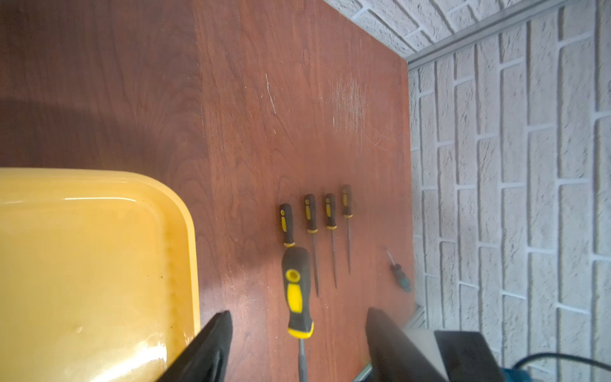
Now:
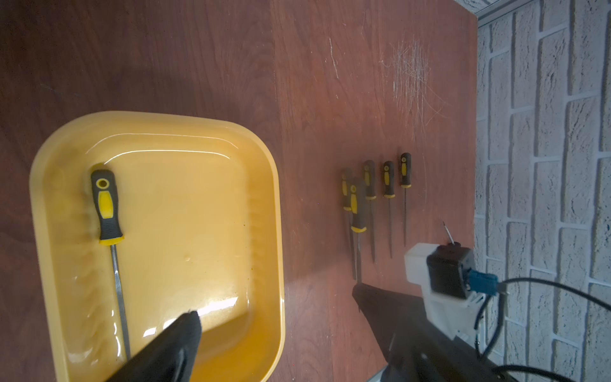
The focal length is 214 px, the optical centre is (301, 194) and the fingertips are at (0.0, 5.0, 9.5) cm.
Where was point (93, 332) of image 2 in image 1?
out of view
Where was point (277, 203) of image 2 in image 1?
[192, 259]
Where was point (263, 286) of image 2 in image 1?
[181, 347]
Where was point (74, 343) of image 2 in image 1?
out of view
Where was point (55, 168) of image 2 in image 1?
out of view
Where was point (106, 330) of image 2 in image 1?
out of view
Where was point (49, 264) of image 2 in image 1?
out of view
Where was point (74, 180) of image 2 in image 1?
out of view
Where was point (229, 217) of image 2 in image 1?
[141, 270]
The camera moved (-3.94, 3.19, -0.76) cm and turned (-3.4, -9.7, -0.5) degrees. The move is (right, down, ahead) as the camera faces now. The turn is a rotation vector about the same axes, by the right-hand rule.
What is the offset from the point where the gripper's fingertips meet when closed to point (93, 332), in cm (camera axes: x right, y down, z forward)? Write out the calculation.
Same point in image 1: out of view, so can't triangulate
Depth by eye ≈ 17.9 cm
Right of the camera ≈ -17.6 cm
Down from the camera ≈ 10.8 cm
Offset = (right, down, depth) - fingertips = (-17.6, 10.8, 17.9) - (0.0, 5.0, 9.5) = (-17.6, 5.8, 8.4) cm
Is that point where the fingertips would close? no
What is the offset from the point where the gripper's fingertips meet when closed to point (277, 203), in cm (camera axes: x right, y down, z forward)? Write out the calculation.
Same point in image 1: (192, 259)
Lens distortion: small
Without the rotation = (192, 259) rotated by (3.4, 9.7, 0.5) degrees = (235, 241)
Disparity in x = 235 - 277 = -42 px
Pixels from centre = 235 - 301 = -66 px
Depth = (focal length * move right - pixels from centre * move ahead) / disparity = (214 * (-3.94) - (-66) * (-0.76)) / (-42) = (-843.16 - 50.16) / (-42) = -893.32 / (-42) = 21.3 cm
Right of the camera = (x - centre x) * depth / focal length = (277 - 301) * 21.3 / 214 = -2.4 cm
Down from the camera = (y - centre y) * depth / focal length = (203 - 194) * 21.3 / 214 = 0.9 cm
Offset = (right, down, depth) - fingertips = (-2.4, 0.9, 21.3) - (0.0, 5.0, 9.5) = (-2.4, -4.1, 11.8) cm
Is that point where the fingertips would close? no
